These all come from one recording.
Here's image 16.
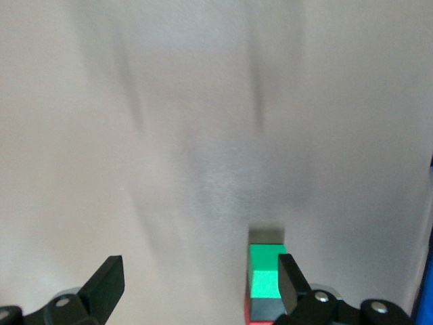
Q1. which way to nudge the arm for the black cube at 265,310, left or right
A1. right

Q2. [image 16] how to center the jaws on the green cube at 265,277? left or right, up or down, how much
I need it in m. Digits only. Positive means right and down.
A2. 0.05, 0.05

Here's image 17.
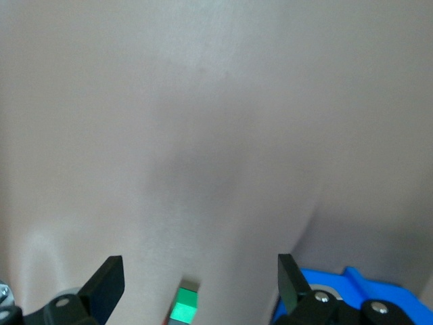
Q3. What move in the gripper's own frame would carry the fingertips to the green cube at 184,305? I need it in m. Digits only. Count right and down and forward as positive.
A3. -0.04, 0.21, 0.26

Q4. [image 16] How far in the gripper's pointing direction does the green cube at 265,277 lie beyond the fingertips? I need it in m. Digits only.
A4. 0.06

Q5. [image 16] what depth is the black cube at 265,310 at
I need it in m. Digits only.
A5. 0.27

